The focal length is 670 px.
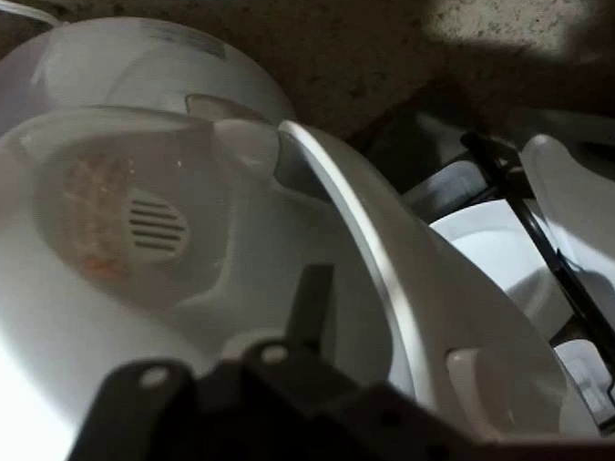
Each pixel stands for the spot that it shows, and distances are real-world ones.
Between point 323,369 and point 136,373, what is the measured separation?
0.097 feet

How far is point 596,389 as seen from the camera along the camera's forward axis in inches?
19.08

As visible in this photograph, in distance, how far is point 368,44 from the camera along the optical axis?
1.920ft

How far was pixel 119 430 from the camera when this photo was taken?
0.100m

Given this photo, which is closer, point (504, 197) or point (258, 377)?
point (258, 377)

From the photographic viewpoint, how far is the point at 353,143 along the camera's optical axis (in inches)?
25.48

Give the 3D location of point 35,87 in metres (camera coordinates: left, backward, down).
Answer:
(0.165, -0.432, -0.088)

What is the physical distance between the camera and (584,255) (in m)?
0.563

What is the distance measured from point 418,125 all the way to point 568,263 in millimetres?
193

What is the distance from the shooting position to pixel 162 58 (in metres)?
0.456

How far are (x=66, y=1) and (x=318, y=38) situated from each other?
0.194m

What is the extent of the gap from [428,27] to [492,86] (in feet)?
0.325

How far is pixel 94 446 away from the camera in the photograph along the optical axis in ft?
0.318

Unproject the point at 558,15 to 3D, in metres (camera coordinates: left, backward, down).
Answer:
(-0.237, -0.604, -0.203)

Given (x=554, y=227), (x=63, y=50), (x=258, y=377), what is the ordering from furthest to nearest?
(x=554, y=227) → (x=63, y=50) → (x=258, y=377)

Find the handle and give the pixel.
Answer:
(397,268)

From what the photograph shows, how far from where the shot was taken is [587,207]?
19.29 inches

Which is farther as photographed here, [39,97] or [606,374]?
[606,374]
